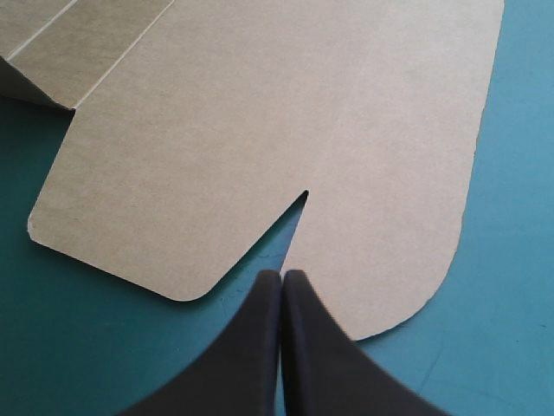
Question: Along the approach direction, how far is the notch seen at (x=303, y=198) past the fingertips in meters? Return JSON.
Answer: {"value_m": 0.160}

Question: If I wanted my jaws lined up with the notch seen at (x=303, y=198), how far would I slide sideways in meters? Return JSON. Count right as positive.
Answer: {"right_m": 0.016}

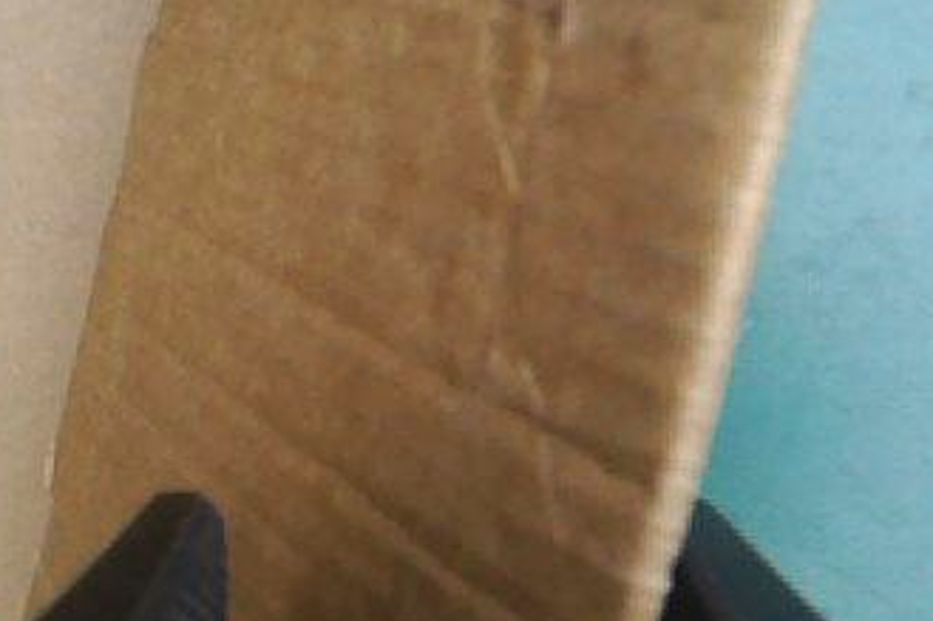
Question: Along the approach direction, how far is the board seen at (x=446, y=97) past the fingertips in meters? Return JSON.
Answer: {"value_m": 0.011}

